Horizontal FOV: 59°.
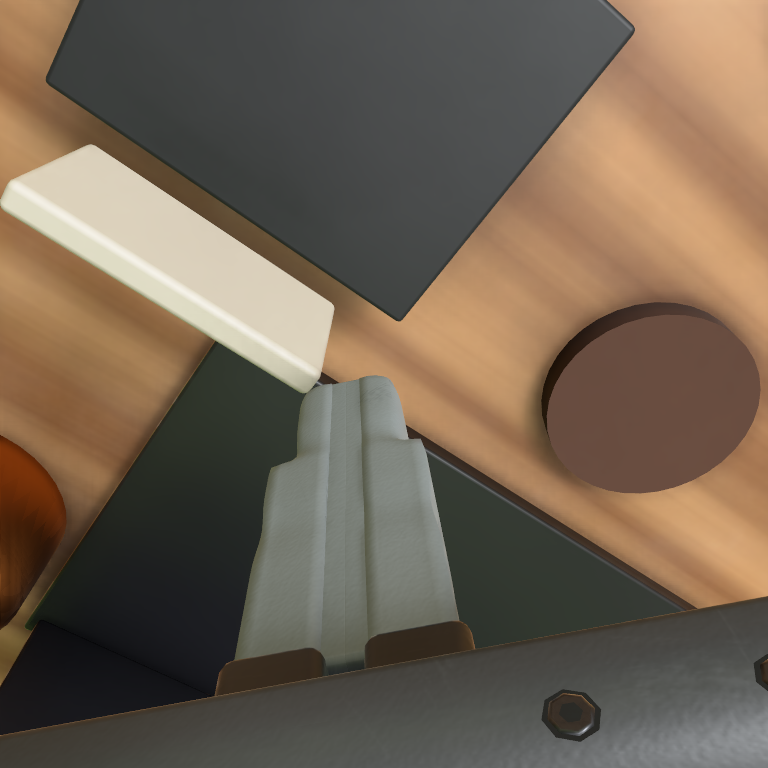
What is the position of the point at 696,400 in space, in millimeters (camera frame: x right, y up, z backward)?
(143, -8, -312)

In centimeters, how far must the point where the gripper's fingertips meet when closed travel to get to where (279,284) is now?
5.9

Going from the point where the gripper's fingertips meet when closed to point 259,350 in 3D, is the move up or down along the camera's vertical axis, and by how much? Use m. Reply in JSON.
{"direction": "up", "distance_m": 0.019}

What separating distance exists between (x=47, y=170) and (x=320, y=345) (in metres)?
0.075

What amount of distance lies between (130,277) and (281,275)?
0.164 ft

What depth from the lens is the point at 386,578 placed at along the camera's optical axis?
3.49 inches

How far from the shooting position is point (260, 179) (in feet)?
0.746

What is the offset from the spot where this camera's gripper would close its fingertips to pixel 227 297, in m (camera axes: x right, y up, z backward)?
(-0.032, 0.032, -0.012)

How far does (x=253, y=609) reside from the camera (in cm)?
8.9

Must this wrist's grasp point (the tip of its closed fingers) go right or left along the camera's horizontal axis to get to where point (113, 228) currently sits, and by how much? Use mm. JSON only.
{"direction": "left", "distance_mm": 56}

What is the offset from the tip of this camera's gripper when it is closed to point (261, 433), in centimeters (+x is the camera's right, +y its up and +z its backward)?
(-5.3, -1.2, -17.5)

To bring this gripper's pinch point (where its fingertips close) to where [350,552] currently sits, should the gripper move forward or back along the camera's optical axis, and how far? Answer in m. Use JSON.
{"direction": "back", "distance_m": 0.057}

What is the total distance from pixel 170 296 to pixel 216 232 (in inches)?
1.56

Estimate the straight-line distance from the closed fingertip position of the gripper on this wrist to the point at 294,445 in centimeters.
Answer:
18.3

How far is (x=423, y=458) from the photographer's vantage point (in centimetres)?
11.3

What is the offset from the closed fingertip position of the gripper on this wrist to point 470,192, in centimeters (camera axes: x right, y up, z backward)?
(3.4, 7.5, -7.5)

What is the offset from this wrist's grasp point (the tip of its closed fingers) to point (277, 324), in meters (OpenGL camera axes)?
(-0.021, 0.026, -0.018)

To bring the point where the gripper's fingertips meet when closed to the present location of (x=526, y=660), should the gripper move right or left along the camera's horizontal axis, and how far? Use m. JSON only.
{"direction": "right", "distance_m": 0.018}

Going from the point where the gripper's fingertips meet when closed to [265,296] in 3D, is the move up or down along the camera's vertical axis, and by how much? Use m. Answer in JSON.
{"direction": "up", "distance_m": 0.034}

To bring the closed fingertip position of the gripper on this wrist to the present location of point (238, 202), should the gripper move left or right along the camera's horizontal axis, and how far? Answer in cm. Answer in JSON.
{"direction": "left", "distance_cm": 4.4}
